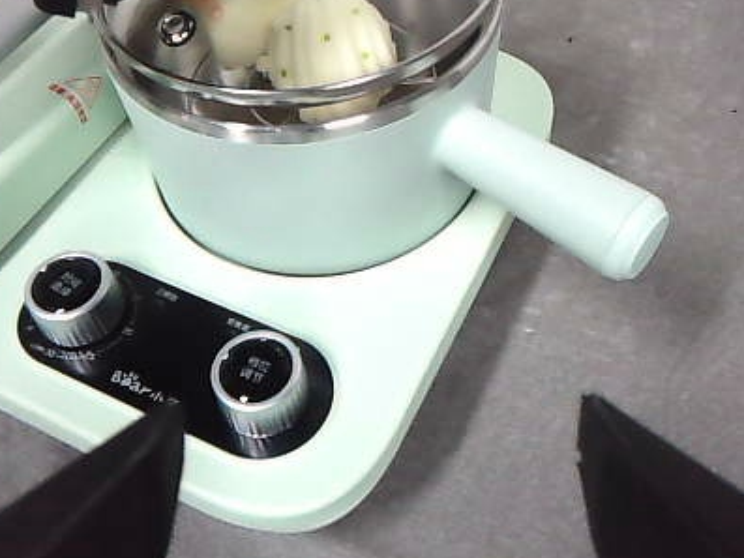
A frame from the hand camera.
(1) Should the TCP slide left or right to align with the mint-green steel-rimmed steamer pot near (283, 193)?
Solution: Left
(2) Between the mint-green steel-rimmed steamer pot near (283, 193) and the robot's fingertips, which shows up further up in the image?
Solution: The mint-green steel-rimmed steamer pot near (283, 193)
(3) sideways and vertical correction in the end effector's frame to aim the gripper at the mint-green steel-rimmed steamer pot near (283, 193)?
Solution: 3.4 cm to the left, then 2.9 cm down
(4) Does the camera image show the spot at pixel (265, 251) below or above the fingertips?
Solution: Above
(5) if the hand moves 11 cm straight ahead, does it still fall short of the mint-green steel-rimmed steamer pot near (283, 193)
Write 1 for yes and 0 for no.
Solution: 1
